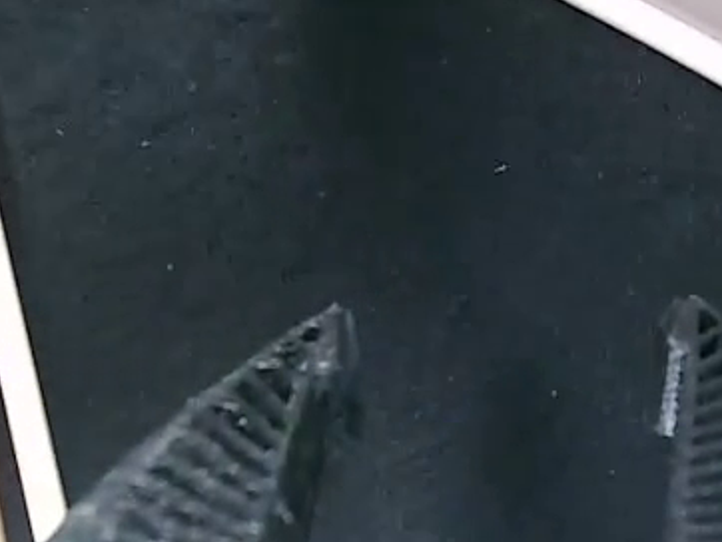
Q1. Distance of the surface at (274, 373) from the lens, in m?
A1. 0.118 metres

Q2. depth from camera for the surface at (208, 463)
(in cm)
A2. 10.3 centimetres

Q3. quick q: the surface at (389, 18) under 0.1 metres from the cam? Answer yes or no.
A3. no

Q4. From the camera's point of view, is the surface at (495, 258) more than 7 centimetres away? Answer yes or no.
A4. yes

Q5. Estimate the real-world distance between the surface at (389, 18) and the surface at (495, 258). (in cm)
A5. 5.5 centimetres

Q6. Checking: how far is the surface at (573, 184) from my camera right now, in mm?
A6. 176 millimetres

